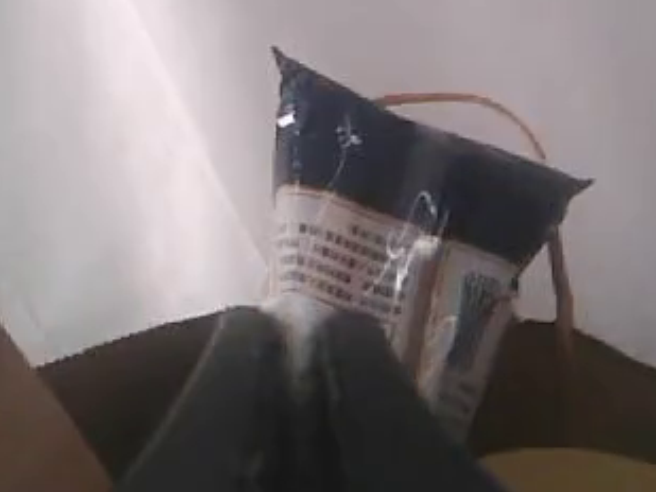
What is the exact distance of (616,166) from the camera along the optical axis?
46.9 cm

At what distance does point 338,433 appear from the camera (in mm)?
93

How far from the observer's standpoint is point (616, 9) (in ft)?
1.40

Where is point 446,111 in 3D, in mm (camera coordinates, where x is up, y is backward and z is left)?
(60, -464, -53)

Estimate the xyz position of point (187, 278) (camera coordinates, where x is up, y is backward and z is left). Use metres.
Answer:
(-0.017, -0.549, 0.073)

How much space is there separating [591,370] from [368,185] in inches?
2.85

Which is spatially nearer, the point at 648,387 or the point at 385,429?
the point at 385,429

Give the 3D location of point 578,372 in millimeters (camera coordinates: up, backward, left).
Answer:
(-31, -270, -62)

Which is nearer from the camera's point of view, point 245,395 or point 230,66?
point 245,395

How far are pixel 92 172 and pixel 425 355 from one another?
310 millimetres

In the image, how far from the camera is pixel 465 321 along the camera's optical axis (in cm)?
25.7

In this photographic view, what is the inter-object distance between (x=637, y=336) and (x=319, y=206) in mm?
317

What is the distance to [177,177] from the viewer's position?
0.51 meters

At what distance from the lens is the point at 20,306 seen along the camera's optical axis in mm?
583

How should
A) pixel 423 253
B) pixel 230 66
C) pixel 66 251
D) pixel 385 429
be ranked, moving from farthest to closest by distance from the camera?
pixel 66 251
pixel 230 66
pixel 423 253
pixel 385 429

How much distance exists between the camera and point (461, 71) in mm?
452

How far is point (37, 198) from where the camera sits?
21.10 inches

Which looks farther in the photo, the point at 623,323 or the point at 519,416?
the point at 623,323

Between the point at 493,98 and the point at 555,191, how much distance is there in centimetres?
18.7

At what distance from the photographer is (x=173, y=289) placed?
21.86 inches

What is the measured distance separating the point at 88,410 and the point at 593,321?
31.7 centimetres

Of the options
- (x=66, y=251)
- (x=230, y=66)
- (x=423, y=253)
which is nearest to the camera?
(x=423, y=253)

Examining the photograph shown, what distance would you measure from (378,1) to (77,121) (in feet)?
0.54
